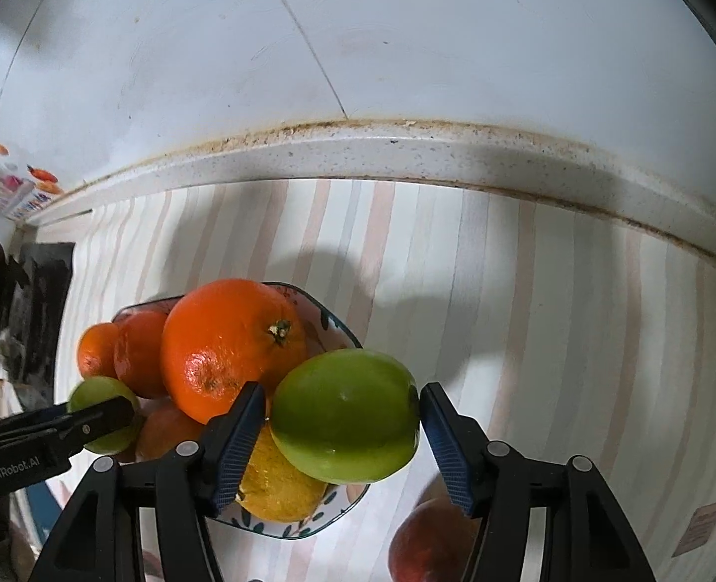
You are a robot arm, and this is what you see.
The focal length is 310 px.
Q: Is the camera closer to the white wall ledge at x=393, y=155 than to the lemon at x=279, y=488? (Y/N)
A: N
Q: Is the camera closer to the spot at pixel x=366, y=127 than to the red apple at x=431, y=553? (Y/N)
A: N
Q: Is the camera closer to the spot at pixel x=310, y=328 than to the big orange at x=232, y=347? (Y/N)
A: N
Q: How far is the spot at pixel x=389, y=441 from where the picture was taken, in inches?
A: ~3.6 in
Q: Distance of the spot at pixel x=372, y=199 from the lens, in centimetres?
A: ~20.1 cm
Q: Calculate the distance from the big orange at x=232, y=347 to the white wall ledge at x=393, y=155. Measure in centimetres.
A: ~14.2 cm
